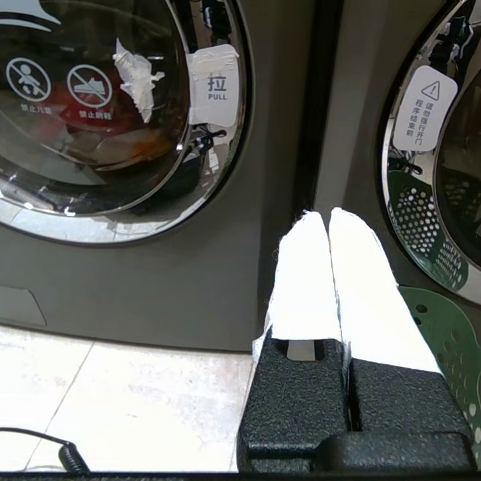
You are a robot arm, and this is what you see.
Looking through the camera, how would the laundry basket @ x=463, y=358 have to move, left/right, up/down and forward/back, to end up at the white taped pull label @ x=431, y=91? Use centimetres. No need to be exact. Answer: 10 cm left, 34 cm up, 16 cm back
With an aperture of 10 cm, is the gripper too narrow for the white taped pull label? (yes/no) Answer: No
